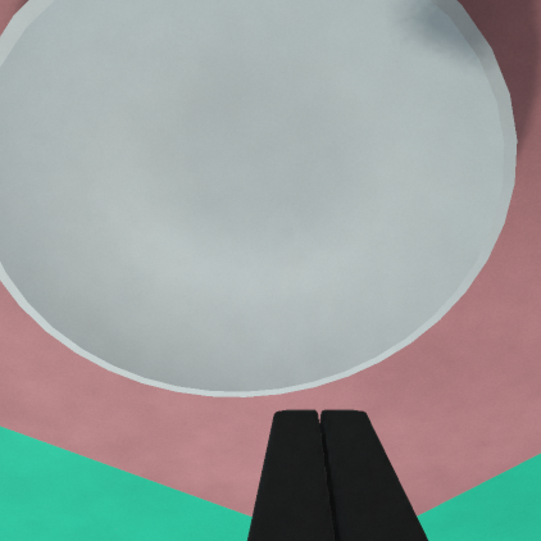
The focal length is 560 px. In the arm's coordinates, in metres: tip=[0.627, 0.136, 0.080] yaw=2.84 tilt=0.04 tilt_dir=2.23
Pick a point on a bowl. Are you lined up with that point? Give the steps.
Bowl: at (239, 167)
Going straight down, the gripper lands at: (277, 165)
Error right in the image ≈ -0.011 m
Error up in the image ≈ 0.000 m
Image right, in the arm's axes = (cos(yaw), sin(yaw)) = (cos(2.84), sin(2.84)) = (-0.955, 0.297)
Image up, in the arm's axes = (-sin(yaw), cos(yaw)) = (-0.297, -0.955)
Move = error right × image right + error up × image up = -0.011 × (-0.955, 0.297) + 0.000 × (-0.297, -0.955) = (0.011, -0.003) m
Goal = tip + move = (0.627, 0.136) + (0.011, -0.003) = (0.638, 0.133) m
Distance to move = √(0.011² + (-0.003)²) = 0.011 m
Lined up (within 0.02 m)? 0.011 < 0.02, so yes
